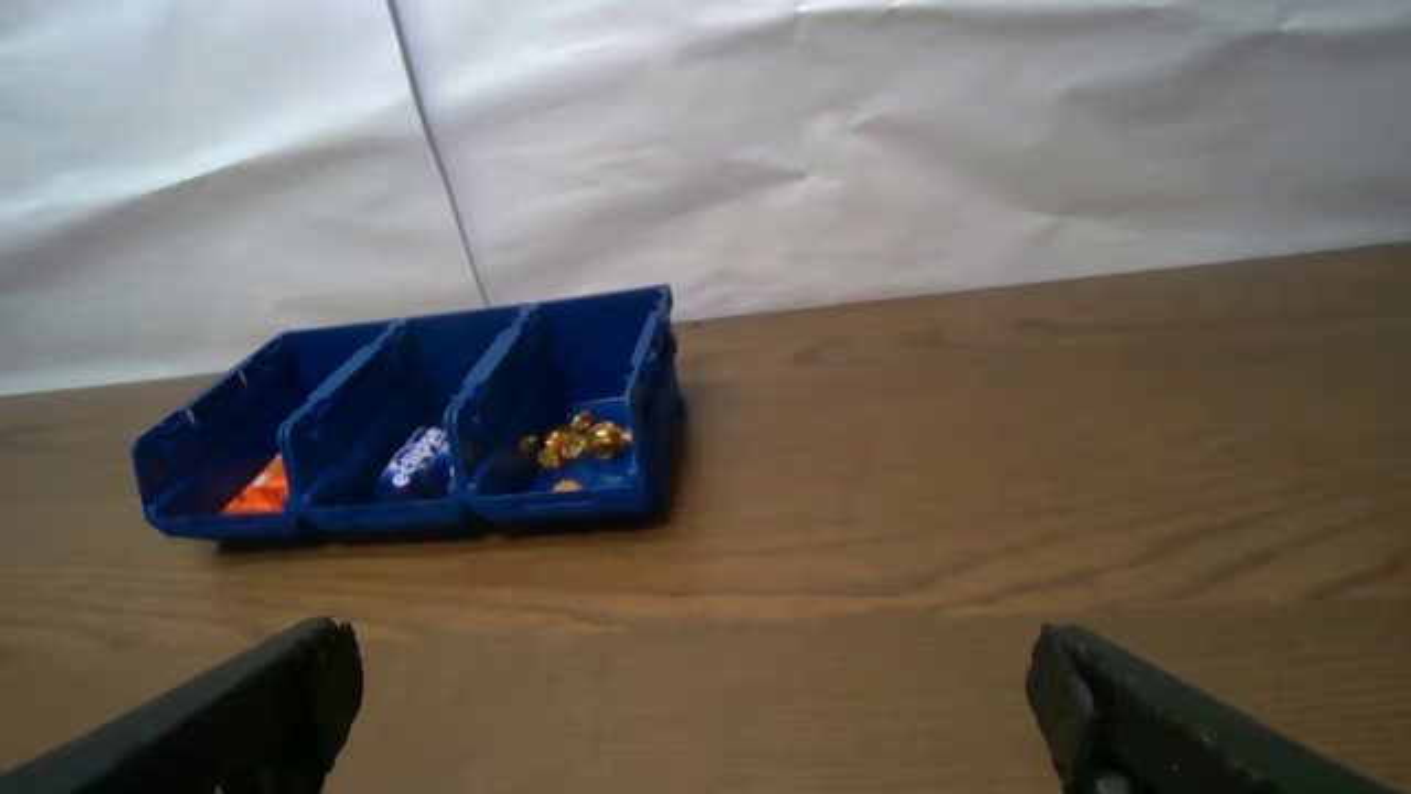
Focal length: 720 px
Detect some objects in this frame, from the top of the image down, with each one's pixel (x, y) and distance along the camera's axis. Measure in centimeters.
blue plastic bin: [338, 402], 42.8 cm
blue snack packet: [422, 468], 42.9 cm
orange snack packet: [267, 490], 44.9 cm

